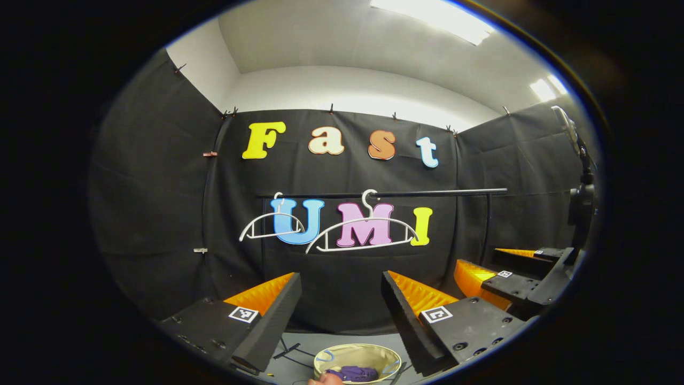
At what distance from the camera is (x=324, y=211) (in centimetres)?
102.0

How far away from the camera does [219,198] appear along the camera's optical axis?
37.26 inches

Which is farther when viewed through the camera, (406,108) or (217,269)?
(406,108)

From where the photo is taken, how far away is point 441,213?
1068mm

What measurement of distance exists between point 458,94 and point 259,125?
2681mm

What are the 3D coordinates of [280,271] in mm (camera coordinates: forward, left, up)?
(942, 398, -544)

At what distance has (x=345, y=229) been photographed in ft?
3.28

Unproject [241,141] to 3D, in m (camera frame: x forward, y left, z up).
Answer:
(1.013, 0.728, 0.446)

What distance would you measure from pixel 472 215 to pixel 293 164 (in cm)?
129.5

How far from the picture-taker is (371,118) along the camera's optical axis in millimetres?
1167

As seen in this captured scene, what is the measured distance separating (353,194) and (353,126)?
32.57 inches

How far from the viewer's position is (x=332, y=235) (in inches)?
39.39

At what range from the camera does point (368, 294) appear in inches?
37.58

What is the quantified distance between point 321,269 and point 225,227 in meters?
0.71

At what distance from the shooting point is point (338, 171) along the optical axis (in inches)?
42.24

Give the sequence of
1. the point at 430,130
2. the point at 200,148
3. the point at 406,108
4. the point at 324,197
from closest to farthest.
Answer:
the point at 324,197 < the point at 200,148 < the point at 430,130 < the point at 406,108

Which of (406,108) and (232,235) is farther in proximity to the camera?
(406,108)
